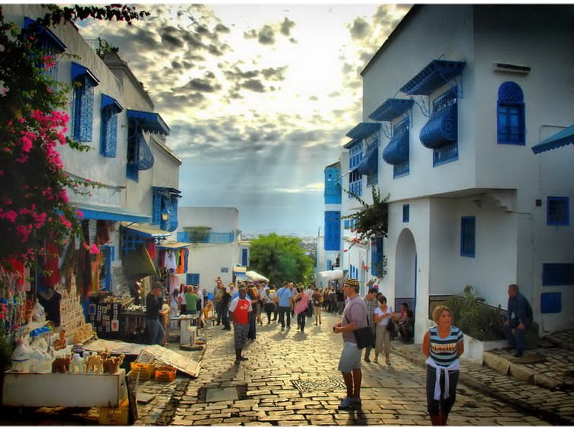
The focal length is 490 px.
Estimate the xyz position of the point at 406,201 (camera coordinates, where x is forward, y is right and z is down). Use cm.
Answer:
(1503, 364, -41)

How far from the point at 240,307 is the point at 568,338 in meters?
7.04

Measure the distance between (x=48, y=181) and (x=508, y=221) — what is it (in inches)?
376

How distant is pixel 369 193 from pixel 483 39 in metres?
8.36

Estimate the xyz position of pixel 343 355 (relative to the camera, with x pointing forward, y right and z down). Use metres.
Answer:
(6.95, 0.80, 1.99)

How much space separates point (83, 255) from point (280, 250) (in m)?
45.5

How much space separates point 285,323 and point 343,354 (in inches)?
401

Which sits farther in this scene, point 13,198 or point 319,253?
point 319,253

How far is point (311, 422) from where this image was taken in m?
6.29

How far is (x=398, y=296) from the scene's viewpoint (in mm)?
16168

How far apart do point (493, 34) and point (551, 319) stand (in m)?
6.48

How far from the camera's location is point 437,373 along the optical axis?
18.5 ft

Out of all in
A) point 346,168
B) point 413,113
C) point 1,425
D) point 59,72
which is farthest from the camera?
point 346,168

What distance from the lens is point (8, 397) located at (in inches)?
237

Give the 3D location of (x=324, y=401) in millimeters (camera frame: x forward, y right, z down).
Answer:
(7146, 549, 2714)

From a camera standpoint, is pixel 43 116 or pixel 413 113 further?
pixel 413 113

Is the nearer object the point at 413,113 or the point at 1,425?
the point at 1,425

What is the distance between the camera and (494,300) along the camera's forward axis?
466 inches

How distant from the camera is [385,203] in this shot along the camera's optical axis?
16.7 m

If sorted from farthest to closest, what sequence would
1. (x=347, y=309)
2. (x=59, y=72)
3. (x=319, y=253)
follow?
(x=319, y=253)
(x=59, y=72)
(x=347, y=309)

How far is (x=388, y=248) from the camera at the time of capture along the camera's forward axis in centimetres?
1677

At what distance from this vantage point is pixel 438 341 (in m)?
5.69

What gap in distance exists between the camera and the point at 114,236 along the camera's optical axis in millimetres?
13513
